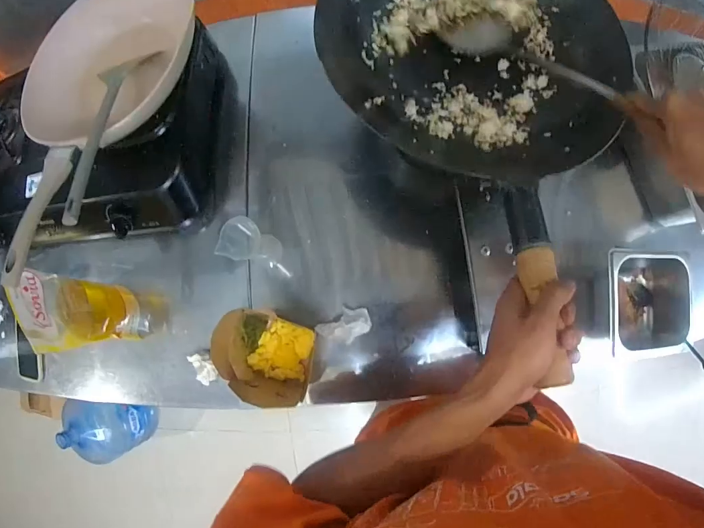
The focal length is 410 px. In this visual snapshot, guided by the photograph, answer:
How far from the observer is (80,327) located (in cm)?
47.1

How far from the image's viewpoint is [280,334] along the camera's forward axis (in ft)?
1.925

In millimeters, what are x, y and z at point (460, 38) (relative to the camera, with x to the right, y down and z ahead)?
(145, -314, 497)

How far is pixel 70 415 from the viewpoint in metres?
1.053

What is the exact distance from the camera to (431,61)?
1.637 feet

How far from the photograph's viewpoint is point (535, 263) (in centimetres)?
33.9

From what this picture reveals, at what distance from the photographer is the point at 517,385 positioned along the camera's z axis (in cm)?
29.5

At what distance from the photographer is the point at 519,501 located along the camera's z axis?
24.9 centimetres

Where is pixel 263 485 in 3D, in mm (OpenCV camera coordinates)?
(-87, 205, 337)

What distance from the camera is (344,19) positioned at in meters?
0.438

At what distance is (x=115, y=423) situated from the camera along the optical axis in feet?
3.752
